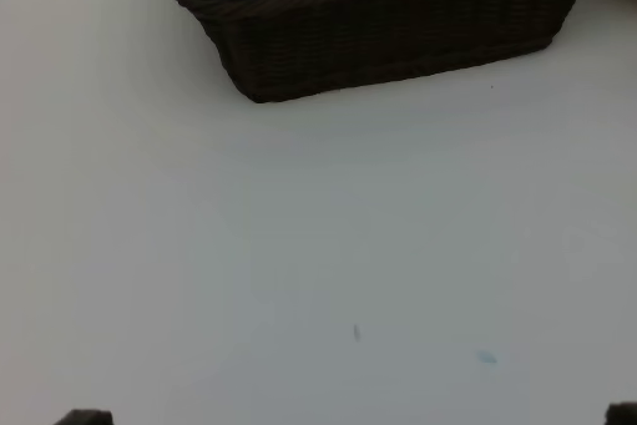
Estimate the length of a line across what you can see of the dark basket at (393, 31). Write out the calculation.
Actual size ≈ 24.8 cm
Opposite edges: (205, 29), (572, 4)
Size in pixels = √((572 − 205)² + (29 − 4)²) = 368 px
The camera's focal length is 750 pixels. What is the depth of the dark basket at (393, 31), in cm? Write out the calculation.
Depth = focal length × actual size / size in pixels = 750 × 24.8 / 368 = 50.5 cm
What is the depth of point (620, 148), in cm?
50.1
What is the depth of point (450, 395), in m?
0.402
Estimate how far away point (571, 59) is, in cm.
55.1
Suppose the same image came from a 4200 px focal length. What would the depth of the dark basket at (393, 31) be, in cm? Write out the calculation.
Depth = focal length × actual size / size in pixels = 4200 × 24.8 / 368 = 283.0 cm
